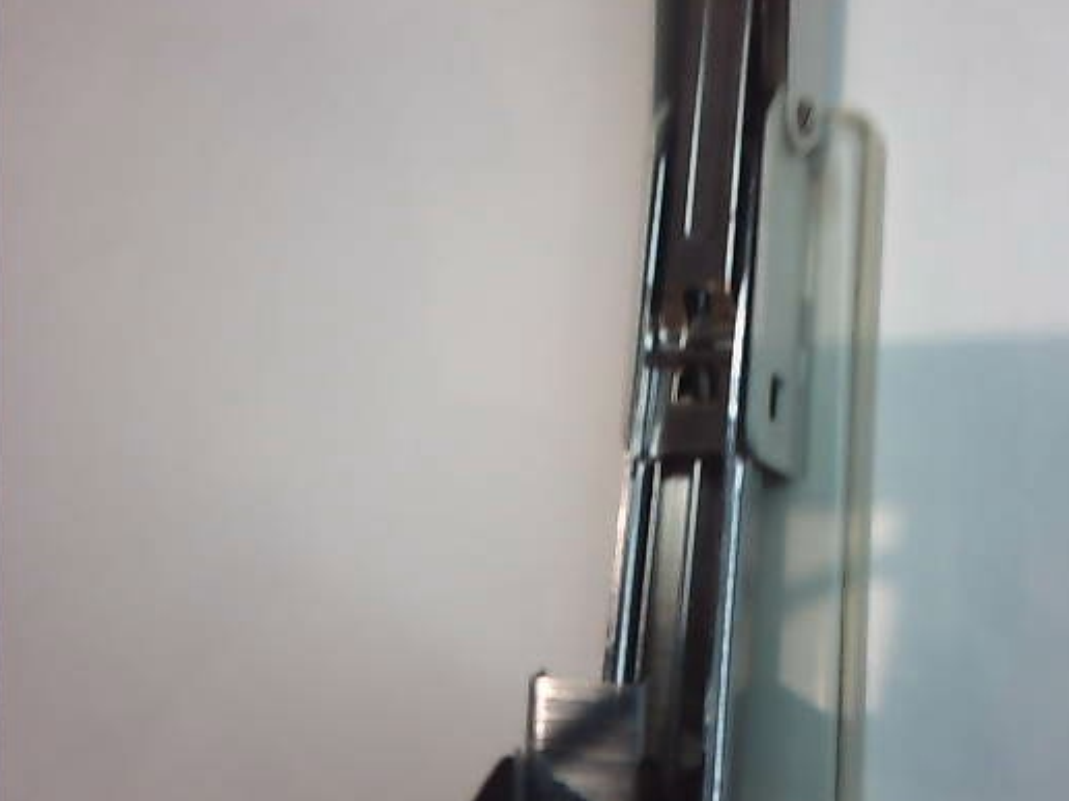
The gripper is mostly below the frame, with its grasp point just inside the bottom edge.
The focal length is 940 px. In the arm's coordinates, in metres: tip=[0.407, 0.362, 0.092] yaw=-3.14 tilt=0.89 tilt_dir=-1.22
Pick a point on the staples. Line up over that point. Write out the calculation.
Staples: pixel (585, 721)
Where the gripper would land: (576, 785)
Offset right in the picture ≈ 0.001 m
Offset up in the picture ≈ 0.006 m
Picture right, in the arm's axes = (cos(yaw), sin(yaw)) = (cos(-3.14), sin(-3.14)) = (-1.000, -0.002)
Picture up, in the arm's axes = (-sin(yaw), cos(yaw)) = (0.002, -1.000)
Move = offset right × picture right + offset up × picture up = 0.001 × (-1.000, -0.002) + 0.006 × (0.002, -1.000) = (-0.001, -0.006) m
Goal = tip + move = (0.407, 0.362) + (-0.001, -0.006) = (0.406, 0.356) m
Distance to move = √((-0.001)² + (-0.006)²) = 0.006 m
Lined up before moving (within 0.02 m)? 0.006 < 0.02, so yes
